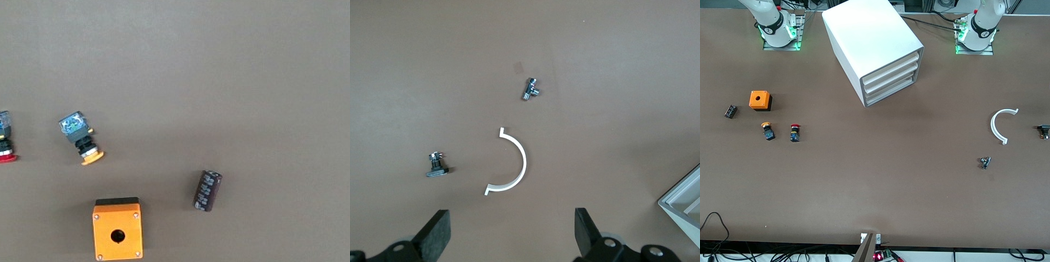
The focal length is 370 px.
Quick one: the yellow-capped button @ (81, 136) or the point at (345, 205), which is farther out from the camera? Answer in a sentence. Between the point at (345, 205) and the yellow-capped button @ (81, 136), the object deeper in the scene is the point at (345, 205).
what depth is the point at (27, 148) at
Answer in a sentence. Along the camera's viewing axis, the point at (27, 148) is 56.9 cm out.
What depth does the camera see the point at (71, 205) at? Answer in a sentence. From where the picture was taken, the point at (71, 205) is about 59.6 cm away.
